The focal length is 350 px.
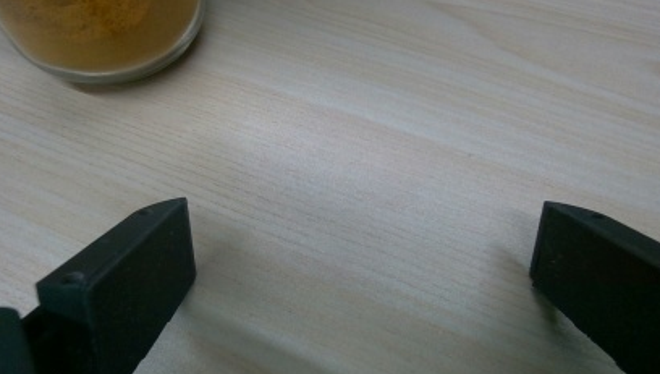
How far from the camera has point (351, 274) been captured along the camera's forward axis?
7.9cm

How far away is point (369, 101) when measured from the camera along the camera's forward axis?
0.340 ft

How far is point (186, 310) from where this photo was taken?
0.246 feet

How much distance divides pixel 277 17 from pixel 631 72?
11.6cm

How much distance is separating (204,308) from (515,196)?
0.079m

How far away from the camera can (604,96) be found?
105 millimetres

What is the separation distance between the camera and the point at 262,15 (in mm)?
122

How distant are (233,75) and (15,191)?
2.56 inches

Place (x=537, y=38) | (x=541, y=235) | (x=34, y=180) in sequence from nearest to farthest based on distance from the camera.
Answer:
(x=541, y=235), (x=34, y=180), (x=537, y=38)

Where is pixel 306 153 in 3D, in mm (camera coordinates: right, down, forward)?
(-6, -9, 95)

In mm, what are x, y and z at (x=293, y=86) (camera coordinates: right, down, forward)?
(-11, -30, 106)

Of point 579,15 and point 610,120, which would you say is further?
point 579,15

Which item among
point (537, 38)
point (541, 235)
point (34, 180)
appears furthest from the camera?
point (537, 38)

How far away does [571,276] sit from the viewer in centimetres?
6.1

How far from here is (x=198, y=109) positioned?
0.102 metres

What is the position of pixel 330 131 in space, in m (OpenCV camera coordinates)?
(0.000, -0.015, 0.098)

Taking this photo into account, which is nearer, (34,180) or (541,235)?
(541,235)

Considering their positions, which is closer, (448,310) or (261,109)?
(448,310)

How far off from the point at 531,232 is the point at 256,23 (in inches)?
4.16

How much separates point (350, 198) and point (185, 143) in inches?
1.88

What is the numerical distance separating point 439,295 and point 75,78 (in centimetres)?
11.1

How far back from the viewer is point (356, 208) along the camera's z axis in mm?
87

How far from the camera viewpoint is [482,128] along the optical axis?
0.099 m
